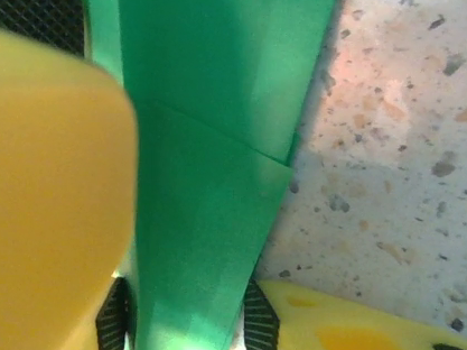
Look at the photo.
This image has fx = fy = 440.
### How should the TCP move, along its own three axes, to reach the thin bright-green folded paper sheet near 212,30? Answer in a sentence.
Your fingertips get to the thin bright-green folded paper sheet near 212,30 if you move the hand 0.5 cm right, 5.3 cm up and 1.5 cm forward.

